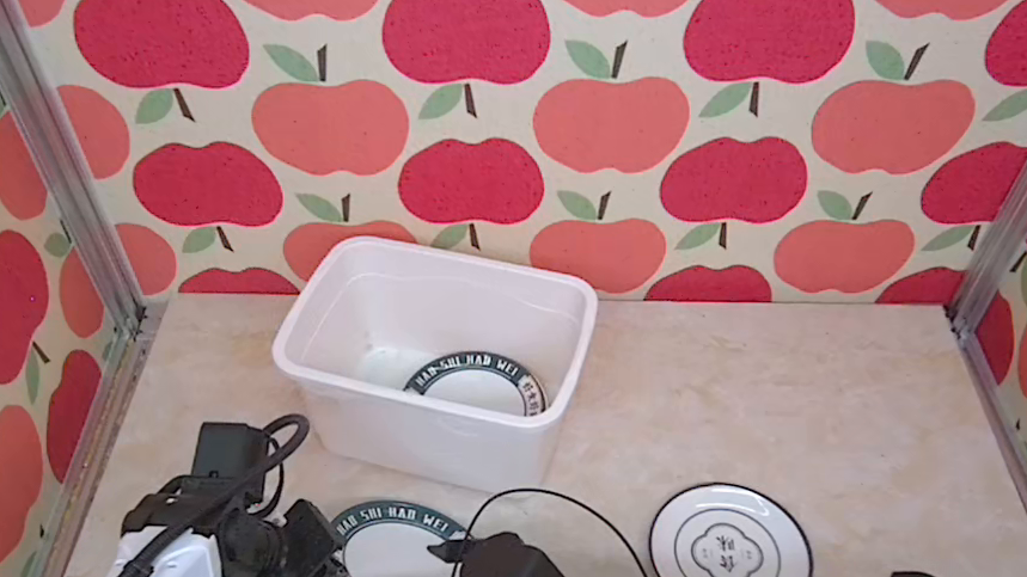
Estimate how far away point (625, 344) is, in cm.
121.2
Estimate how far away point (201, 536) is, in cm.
60.2
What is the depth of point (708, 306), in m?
1.253
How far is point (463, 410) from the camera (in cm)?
90.4
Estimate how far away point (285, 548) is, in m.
0.755
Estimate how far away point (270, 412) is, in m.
1.117
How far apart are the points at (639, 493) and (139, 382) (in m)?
0.667
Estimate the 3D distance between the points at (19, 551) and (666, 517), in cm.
74.4
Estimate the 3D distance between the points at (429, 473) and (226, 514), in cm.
43.0
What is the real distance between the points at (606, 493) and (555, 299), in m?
0.240
